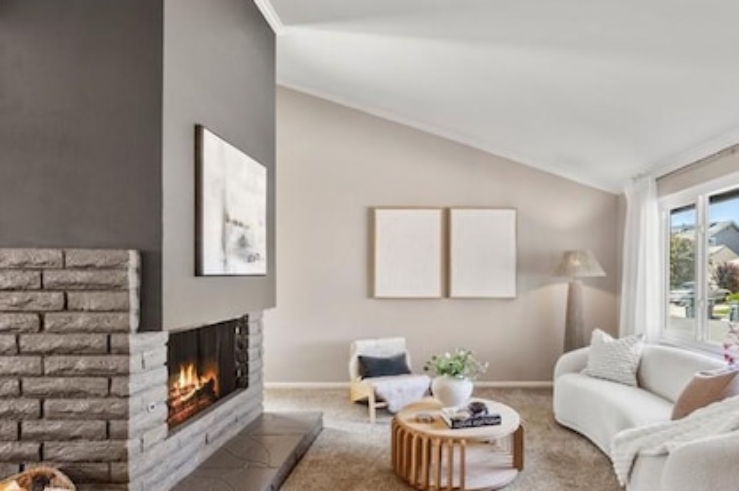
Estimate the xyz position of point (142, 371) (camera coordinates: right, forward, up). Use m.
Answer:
(-1.04, 2.48, -0.59)

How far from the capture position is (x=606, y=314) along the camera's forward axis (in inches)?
207

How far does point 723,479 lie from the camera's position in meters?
1.92

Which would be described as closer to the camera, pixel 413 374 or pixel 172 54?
pixel 172 54

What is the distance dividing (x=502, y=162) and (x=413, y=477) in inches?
142

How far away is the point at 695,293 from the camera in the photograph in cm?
409

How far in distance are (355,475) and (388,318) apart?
2.46m

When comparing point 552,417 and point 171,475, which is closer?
point 171,475

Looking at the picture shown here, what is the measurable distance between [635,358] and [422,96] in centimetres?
292

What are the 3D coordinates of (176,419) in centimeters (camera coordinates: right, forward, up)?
(-105, 292, -97)

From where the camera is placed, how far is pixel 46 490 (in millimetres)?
2250

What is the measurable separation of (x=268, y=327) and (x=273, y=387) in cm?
65

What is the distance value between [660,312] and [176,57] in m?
4.47

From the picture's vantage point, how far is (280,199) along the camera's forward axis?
18.5 feet

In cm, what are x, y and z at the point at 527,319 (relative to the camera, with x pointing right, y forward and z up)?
(173, 527, -81)

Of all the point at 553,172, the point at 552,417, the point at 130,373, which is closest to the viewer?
the point at 130,373

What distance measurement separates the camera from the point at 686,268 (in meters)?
4.27

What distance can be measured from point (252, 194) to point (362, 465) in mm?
1937

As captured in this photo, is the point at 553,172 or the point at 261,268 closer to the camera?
the point at 261,268

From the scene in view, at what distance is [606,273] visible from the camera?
529cm

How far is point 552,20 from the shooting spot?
9.19 feet

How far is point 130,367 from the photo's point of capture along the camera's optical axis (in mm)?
2398

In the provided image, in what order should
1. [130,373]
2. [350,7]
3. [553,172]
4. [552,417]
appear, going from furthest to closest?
[553,172] → [552,417] → [350,7] → [130,373]
